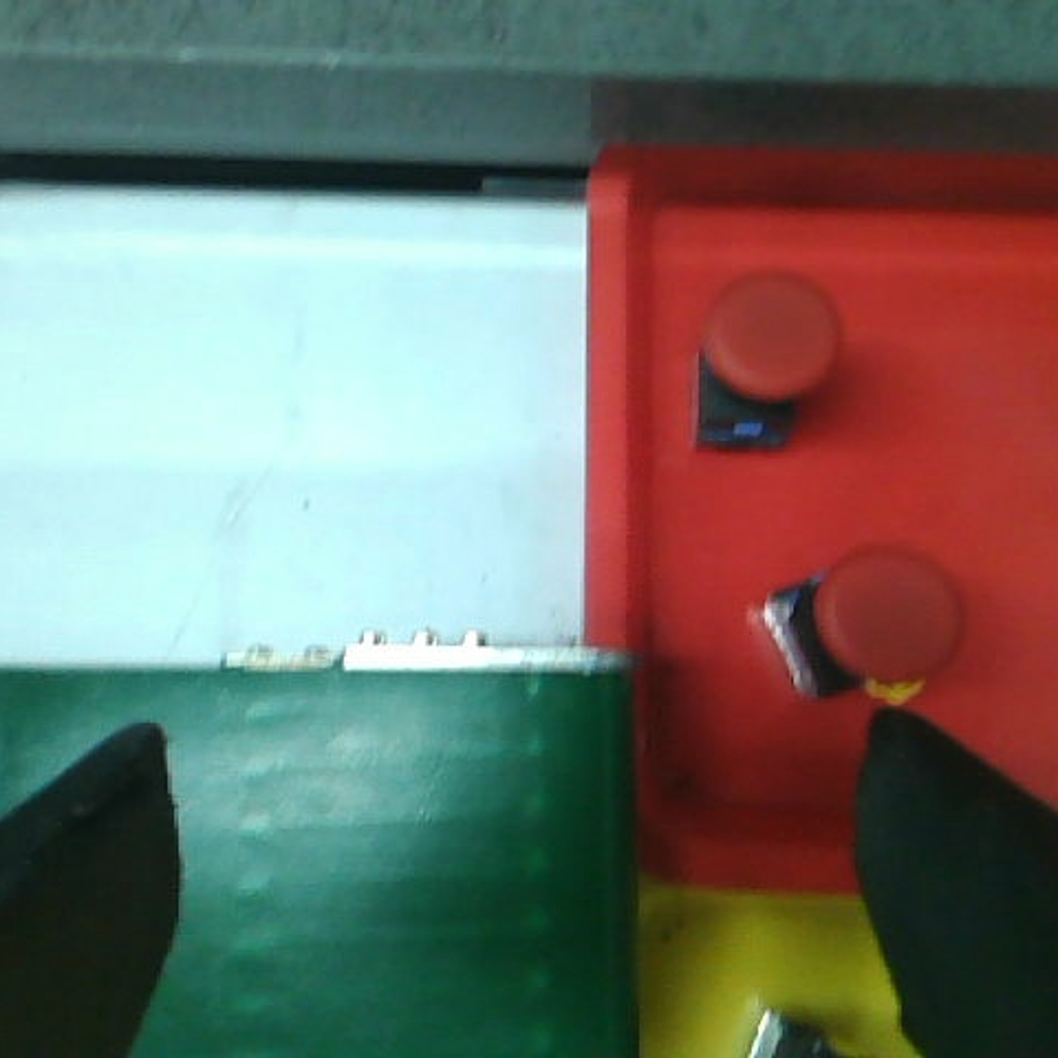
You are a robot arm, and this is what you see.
more distant: the red tray at [1017, 419] or the red button at [772, 325] - the red tray
width (the red button at [772, 325]) - 3.6 cm
